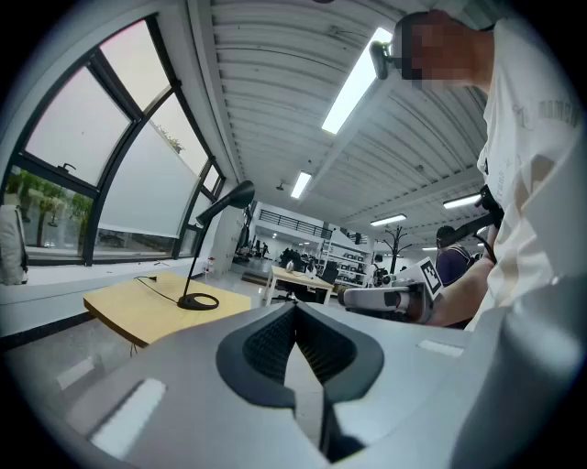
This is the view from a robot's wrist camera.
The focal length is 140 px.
| point (175, 212) or point (179, 284) farther away | Point (175, 212). |
| depth order point (353, 130) vs point (171, 267) - farther | Point (171, 267). |
| distance between point (327, 285) and point (179, 242) | 2.75 meters. |
| camera range to point (179, 242) | 2.17 meters. |
